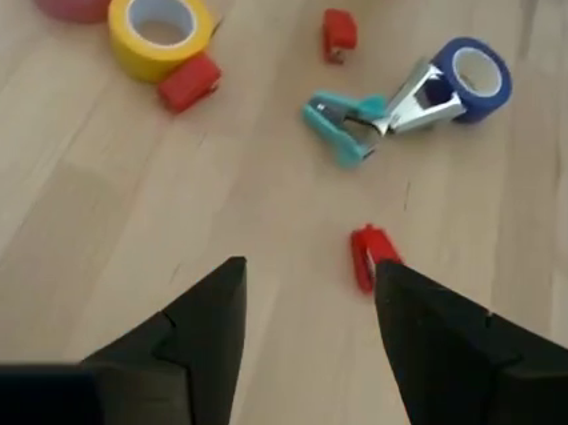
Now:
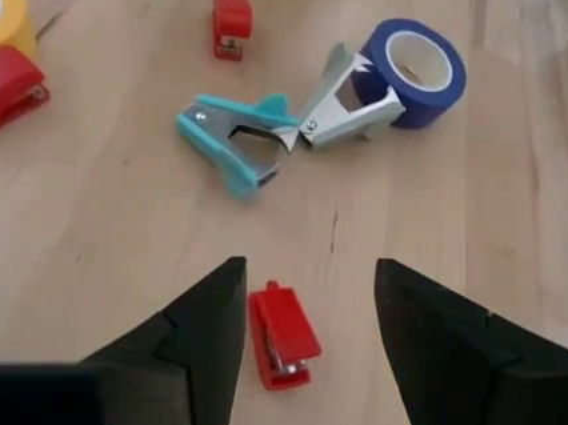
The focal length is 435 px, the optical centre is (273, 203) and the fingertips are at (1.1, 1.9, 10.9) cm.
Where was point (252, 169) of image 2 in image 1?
[360, 148]
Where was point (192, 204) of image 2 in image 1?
[312, 170]
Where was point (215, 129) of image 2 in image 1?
[332, 118]
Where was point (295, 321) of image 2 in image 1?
[384, 249]
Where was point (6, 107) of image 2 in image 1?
[197, 95]
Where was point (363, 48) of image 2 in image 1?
[434, 59]
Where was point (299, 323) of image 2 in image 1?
[388, 250]
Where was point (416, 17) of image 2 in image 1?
[476, 35]
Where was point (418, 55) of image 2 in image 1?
[476, 67]
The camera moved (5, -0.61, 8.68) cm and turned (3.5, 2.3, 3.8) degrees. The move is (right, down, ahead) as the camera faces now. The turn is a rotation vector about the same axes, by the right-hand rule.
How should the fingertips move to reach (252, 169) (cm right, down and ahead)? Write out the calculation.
Match in image 1: (360, 148)
Lens distortion: small
Corrected for the turn = (360, 148) rotated by (-3.5, -2.3, -3.8) degrees = (339, 170)
Disparity in x = 339 - 252 = 87 px
Pixels from centre = 339 - 273 = 66 px
Depth = (focal length * move right - pixels from centre * move ahead) / disparity = (435 * 5 - 66 * 8.68) / 87 = (2175 - 572.88) / 87 = 1602.12 / 87 = 18.4 cm
Right of the camera = (x - centre x) * depth / focal length = (252 - 273) * 18.4 / 435 = -0.9 cm
Down from the camera = (y - centre y) * depth / focal length = (169 - 203) * 18.4 / 435 = -1.4 cm
Offset = (right, down, depth) - fingertips = (-0.9, -1.4, 18.4) - (1.1, 1.9, 10.9) = (-2.0, -3.3, 7.5) cm
If I closed now, would that point be between the fingertips? no
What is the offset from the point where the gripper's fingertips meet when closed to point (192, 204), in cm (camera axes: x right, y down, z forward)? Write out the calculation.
Match in image 1: (312, 170)
Lens distortion: small
Corrected for the turn = (312, 170) rotated by (-3.5, -2.3, -3.8) degrees = (293, 195)
Disparity in x = 293 - 192 = 101 px
Pixels from centre = 293 - 273 = 20 px
Depth = (focal length * move right - pixels from centre * move ahead) / disparity = (435 * 5 - 20 * 8.68) / 101 = (2175 - 173.6) / 101 = 2001.4 / 101 = 19.8 cm
Right of the camera = (x - centre x) * depth / focal length = (192 - 273) * 19.8 / 435 = -3.7 cm
Down from the camera = (y - centre y) * depth / focal length = (204 - 203) * 19.8 / 435 = 0.0 cm
Offset = (right, down, depth) - fingertips = (-3.7, 0.0, 19.8) - (1.1, 1.9, 10.9) = (-4.8, -1.9, 8.9) cm
If I closed now, would that point be between the fingertips? no
